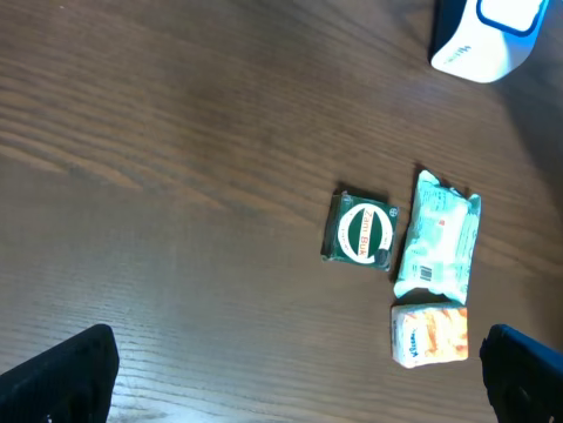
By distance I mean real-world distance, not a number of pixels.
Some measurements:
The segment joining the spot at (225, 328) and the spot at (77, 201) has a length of 17 centimeters.
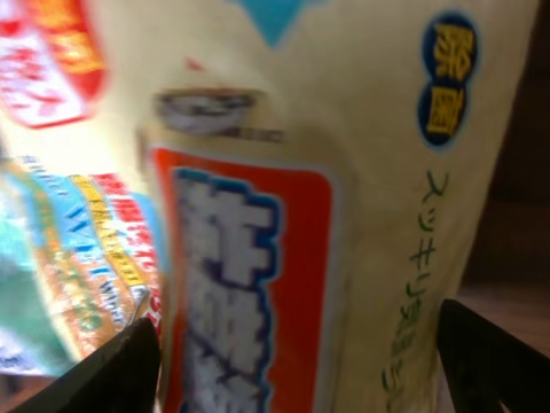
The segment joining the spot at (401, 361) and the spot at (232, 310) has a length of 4 centimeters.
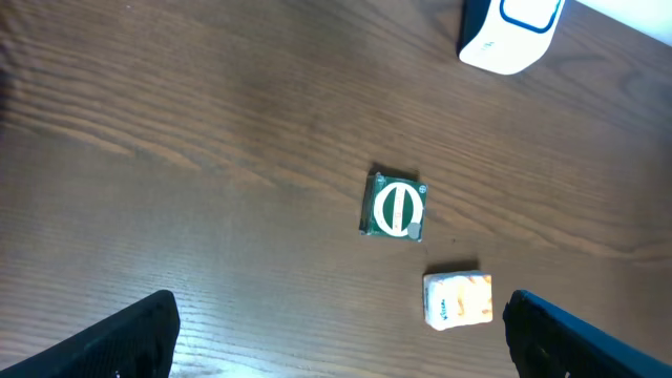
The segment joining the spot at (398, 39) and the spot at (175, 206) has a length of 30 centimeters.
